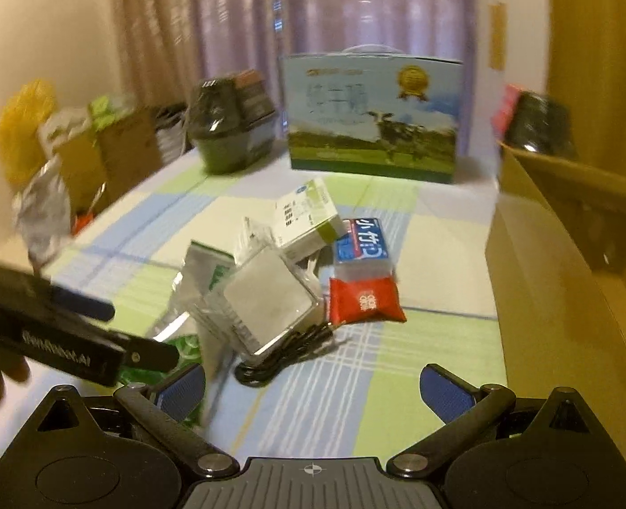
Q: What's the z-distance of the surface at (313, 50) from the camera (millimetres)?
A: 1239
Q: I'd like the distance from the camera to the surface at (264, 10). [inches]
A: 45.7
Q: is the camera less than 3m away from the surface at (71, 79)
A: Yes
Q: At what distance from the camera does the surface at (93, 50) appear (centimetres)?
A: 133.3
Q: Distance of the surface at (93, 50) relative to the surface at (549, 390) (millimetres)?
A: 2211
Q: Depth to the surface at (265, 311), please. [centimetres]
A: 23.7
